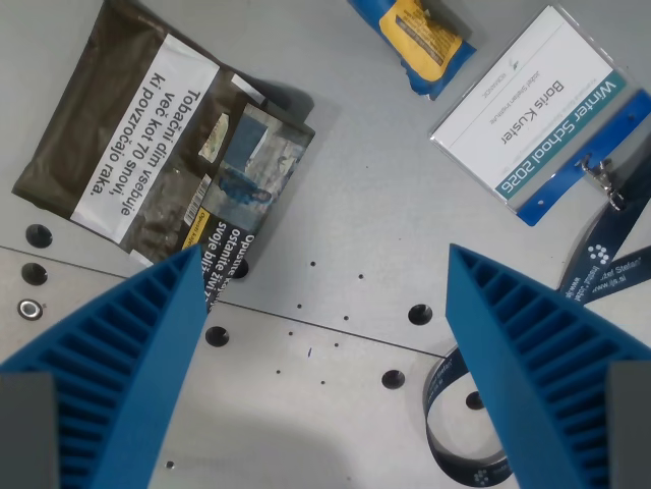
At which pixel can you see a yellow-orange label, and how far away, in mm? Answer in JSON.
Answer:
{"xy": [417, 36], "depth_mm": 346}

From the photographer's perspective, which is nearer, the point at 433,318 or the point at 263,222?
the point at 263,222

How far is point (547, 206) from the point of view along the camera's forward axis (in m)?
0.42

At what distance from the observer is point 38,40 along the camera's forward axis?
37.5 cm

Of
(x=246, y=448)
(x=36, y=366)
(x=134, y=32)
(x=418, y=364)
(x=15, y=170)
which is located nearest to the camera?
(x=36, y=366)

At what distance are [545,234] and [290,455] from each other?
0.27 metres

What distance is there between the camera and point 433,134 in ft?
1.32

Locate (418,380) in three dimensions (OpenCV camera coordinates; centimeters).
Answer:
(7.0, 10.2, 48.4)

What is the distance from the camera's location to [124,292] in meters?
0.12

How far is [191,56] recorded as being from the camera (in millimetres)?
379

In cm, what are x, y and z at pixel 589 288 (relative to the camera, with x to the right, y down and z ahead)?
(18.6, 2.7, 44.2)

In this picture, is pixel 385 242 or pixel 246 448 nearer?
pixel 385 242

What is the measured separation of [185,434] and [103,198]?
0.21 meters

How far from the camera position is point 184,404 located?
490 mm

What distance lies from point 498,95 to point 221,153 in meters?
0.18

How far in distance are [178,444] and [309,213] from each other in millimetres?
230

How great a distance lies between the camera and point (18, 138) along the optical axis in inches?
15.75

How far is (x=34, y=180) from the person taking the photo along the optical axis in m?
0.41
